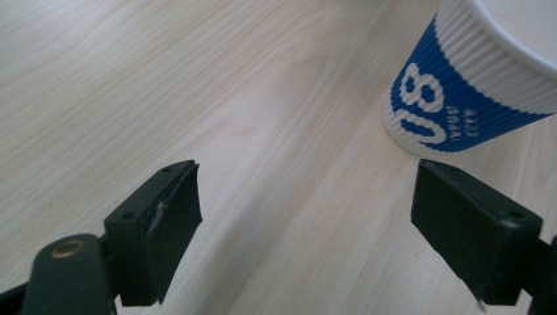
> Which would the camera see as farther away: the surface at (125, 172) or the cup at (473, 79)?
surface at (125, 172)
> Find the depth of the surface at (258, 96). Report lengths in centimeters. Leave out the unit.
18.2
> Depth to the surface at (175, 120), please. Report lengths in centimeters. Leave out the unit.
16.7
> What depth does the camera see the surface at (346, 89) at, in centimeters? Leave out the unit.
19.4
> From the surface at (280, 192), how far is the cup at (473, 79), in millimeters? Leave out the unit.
104
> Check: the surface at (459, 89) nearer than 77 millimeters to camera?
No.
